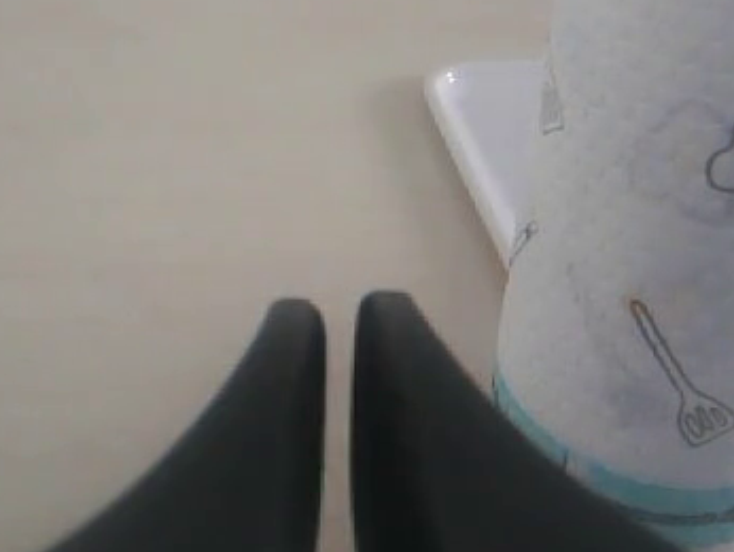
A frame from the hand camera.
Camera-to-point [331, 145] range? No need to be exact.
489mm.
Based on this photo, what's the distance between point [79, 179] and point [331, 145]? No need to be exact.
117mm.
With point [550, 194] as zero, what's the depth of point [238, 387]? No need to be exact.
-136mm.
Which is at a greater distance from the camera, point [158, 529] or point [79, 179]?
Point [79, 179].
